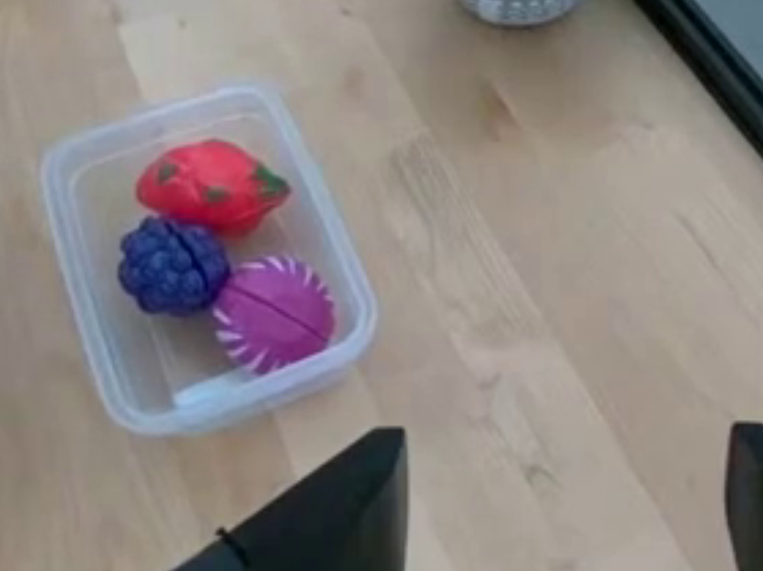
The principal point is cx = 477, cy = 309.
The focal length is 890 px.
Compute the position of the magenta ball relative to the camera in centimetres. Axis convention: x right, y down, z forward.
[-9.2, -0.3, 39.4]
